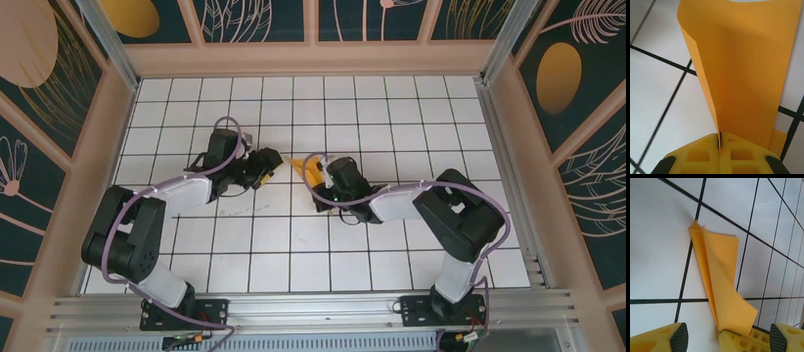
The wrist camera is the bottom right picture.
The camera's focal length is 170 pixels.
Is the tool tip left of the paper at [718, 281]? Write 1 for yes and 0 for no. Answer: 0
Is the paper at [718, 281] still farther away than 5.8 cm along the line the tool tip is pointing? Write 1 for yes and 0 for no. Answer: 1
